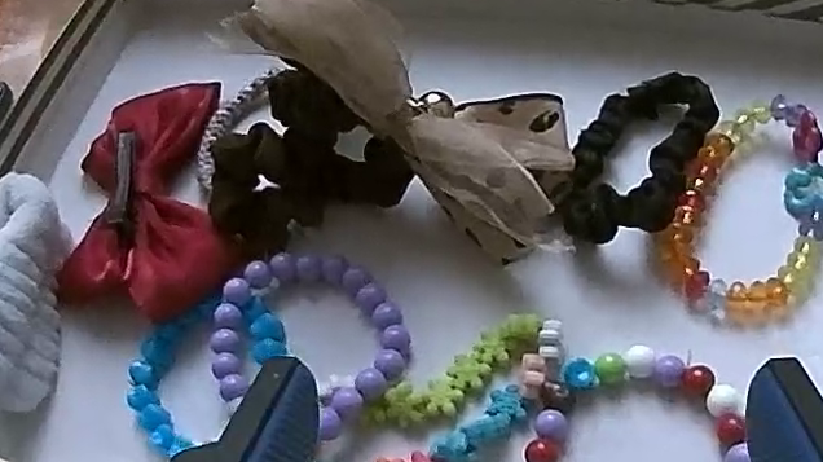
**Question:** If this photo is mirrored horizontally, which side of the dark brown scrunchie @ x=271, y=181 will the black scrunchie @ x=594, y=211 be on, right or left?
**Answer:** left

**Question:** Which would be the incorrect pick if the instruction was 'take the one on the right in this view', the dark brown scrunchie @ x=271, y=181 or the black scrunchie @ x=594, y=211?
**Answer:** the dark brown scrunchie

